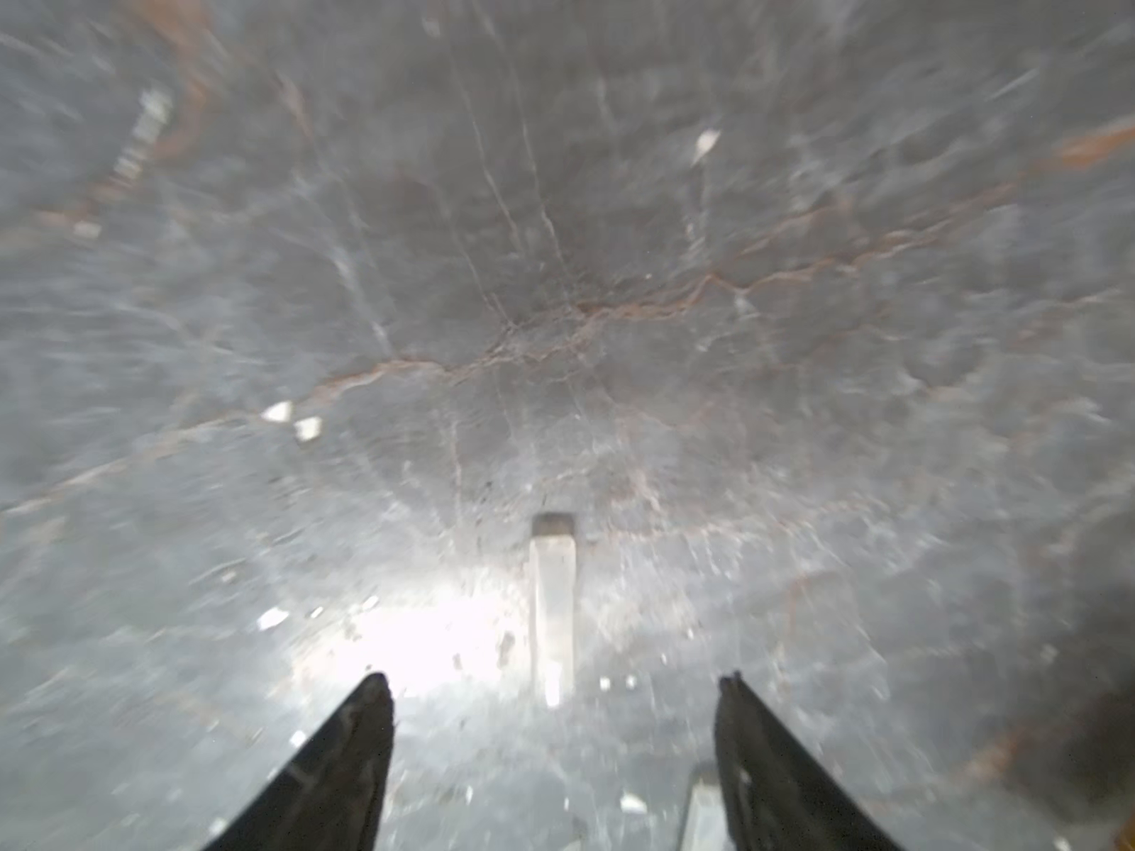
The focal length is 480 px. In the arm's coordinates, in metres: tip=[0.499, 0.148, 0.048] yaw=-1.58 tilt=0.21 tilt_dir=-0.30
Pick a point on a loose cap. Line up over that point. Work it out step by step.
Loose cap: at (552, 603)
Spot straight below the gripper: (556, 594)
Gap right in the picture ≈ -0.001 m
Gap up in the picture ≈ -0.003 m
Picture right, in the arm's axes = (cos(yaw), sin(yaw)) = (cos(-1.58), sin(-1.58)) = (-0.009, -1.000)
Picture up, in the arm's axes = (-sin(yaw), cos(yaw)) = (1.000, -0.009)
Move = gap right × picture right + gap up × picture up = -0.001 × (-0.009, -1.000) + (-0.003) × (1.000, -0.009) = (-0.003, 0.001) m
Goal = tip + move = (0.499, 0.148) + (-0.003, 0.001) = (0.496, 0.149) m
Distance to move = √((-0.003)² + 0.001²) = 0.003 m
Lined up already (within 0.02 m)? 0.003 < 0.02, so yes
